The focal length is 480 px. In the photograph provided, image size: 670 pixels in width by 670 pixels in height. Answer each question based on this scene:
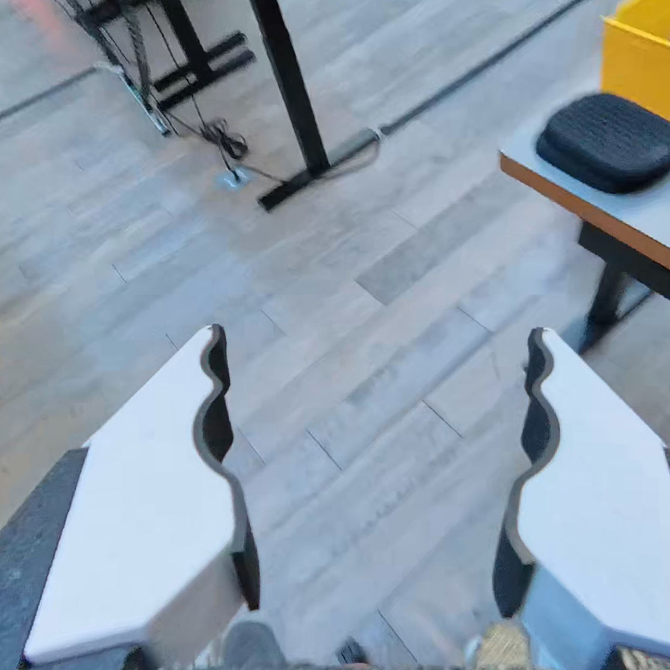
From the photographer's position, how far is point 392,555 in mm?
1148

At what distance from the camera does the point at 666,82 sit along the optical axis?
0.671 metres

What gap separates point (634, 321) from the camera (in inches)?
52.28

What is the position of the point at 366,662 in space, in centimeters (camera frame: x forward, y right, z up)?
(102.8, 7.9, -74.9)

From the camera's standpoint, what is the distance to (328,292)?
169.1cm

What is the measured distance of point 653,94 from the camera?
69.6 cm

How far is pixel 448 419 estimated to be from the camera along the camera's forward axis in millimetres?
1311

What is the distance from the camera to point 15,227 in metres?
2.366

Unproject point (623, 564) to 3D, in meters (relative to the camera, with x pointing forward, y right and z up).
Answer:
(0.062, 0.042, -0.033)

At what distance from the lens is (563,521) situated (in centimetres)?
7.0

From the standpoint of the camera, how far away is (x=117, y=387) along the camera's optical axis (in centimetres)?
169.1

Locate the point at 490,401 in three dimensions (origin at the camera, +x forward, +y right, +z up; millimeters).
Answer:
(1309, 448, -198)
